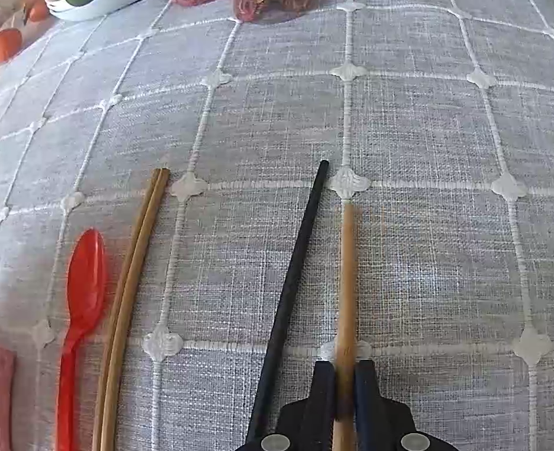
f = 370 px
closest to cam between the single wooden chopstick at <347, 272> and the spot at <251, 110>?
=> single wooden chopstick at <347, 272>
How far away from the viewer does the red spoon at <78, 326> sit, in inches? Just the number.
=> 5.7
distance from camera to the spot at <206, 396>, in inches? Just the number.
=> 4.9
Find the distance between the spot at <111, 424> and the camera. (Unit: inches) Just the number.
=> 4.9
Estimate depth: the spot at <249, 426>. (Unit: inches) Just the number.
=> 4.6
